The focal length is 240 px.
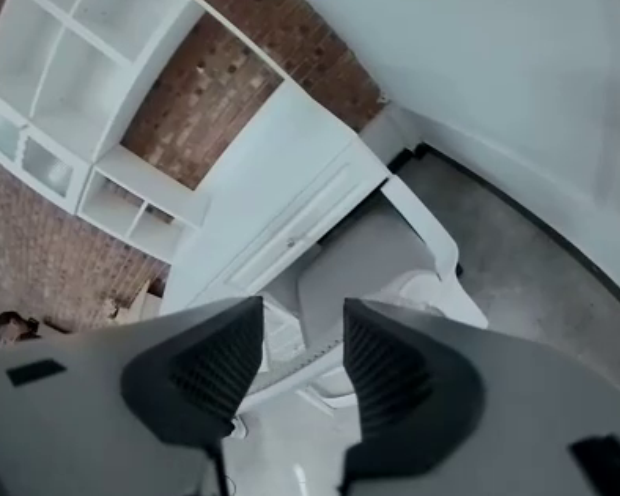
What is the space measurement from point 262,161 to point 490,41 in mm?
713

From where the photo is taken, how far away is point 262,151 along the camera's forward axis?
80.2 cm

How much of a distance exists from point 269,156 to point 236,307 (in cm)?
71.9

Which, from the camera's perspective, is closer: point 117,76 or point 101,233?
point 117,76

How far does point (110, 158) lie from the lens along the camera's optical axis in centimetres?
73.7

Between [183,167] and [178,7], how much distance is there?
75.3 centimetres

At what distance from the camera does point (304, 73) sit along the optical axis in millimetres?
860

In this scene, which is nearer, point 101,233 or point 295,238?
point 295,238

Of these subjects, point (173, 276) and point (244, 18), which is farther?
point (173, 276)

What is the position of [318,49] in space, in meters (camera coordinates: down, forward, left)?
(-0.852, 0.796, -0.042)

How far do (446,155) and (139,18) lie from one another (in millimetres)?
1480

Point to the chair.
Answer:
[369,262]

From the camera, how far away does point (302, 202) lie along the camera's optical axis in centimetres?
56.0

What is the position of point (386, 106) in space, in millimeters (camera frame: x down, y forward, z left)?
(-724, 1058, -412)

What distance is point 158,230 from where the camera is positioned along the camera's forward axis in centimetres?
108.7

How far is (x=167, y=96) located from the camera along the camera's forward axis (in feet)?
2.60

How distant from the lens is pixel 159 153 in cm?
96.3

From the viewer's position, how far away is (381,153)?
1.21m
